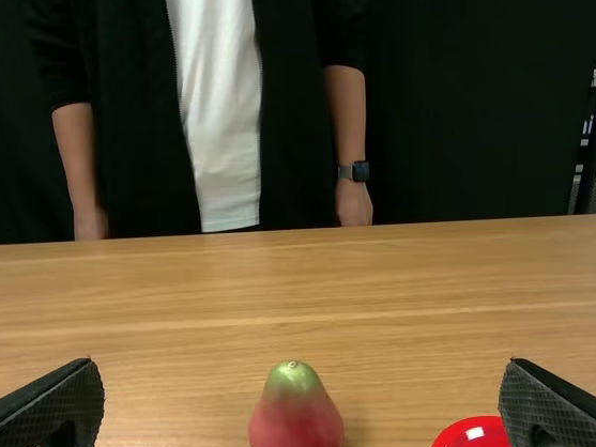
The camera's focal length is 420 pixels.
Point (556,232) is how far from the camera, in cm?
57.5 cm.
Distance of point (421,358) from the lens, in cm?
36.5 cm.
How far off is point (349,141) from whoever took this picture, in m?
0.712 m.
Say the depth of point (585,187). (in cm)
99.6 cm.
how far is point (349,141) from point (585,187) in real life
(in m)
0.675 m.
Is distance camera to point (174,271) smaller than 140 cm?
Yes.
